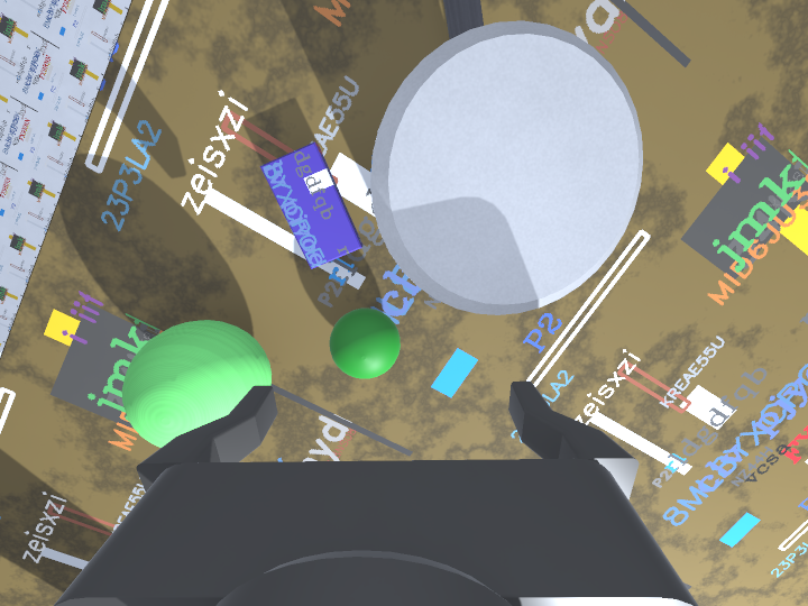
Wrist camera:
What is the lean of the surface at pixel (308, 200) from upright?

~90°.

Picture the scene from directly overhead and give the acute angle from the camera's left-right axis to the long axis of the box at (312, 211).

~68°.

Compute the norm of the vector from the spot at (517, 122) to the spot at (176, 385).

~16.2 centimeters.

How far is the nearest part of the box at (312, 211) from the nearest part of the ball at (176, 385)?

~4.9 centimeters.

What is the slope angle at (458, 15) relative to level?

~0°.

